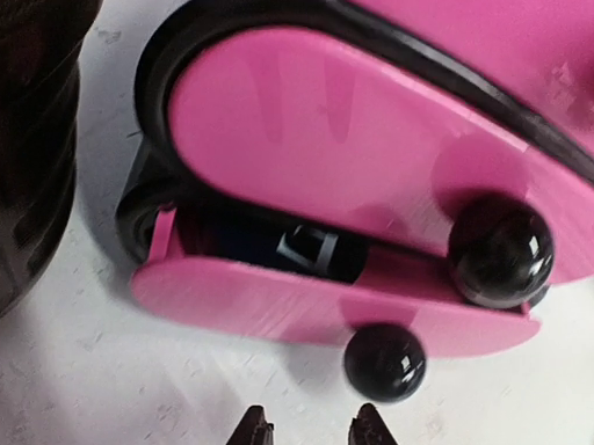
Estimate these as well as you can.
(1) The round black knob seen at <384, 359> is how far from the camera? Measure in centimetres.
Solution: 12.5 centimeters
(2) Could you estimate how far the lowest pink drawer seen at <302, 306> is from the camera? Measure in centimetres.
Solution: 12.2 centimeters
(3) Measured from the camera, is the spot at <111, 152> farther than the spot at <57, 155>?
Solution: yes
